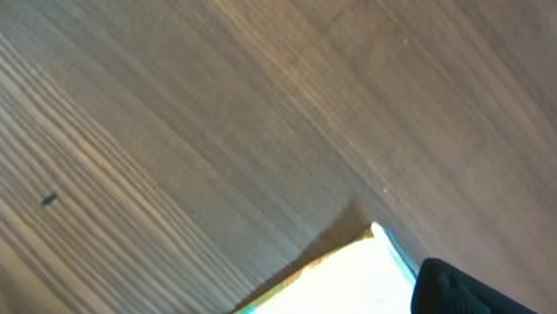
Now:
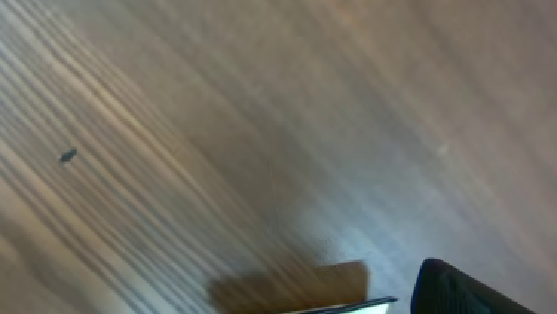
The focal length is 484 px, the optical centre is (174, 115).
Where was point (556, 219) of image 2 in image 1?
[489, 251]
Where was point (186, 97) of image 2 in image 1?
[156, 145]
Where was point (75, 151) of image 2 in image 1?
[55, 194]
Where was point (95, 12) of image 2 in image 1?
[76, 71]
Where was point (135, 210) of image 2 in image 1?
[110, 249]
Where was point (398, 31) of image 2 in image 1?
[340, 86]
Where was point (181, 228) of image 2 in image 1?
[153, 266]
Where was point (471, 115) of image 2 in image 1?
[407, 159]
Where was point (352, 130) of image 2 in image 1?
[304, 173]
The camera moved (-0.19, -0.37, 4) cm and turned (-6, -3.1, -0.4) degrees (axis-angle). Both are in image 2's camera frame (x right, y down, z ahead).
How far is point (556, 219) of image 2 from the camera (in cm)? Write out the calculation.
Match in image 1: (489, 251)
Lens distortion: too large to triangulate
Depth by eye: about 37.7 cm
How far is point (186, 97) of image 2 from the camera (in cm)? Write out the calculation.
Match in image 1: (156, 145)
Lens distortion: small
With the camera's turn undone = (156, 145) rotated by (6, 3.1, 0.4) degrees = (182, 94)
Disparity in x = 182 - 186 = -4 px, too small to triangulate
Depth by eye: about 32.5 cm
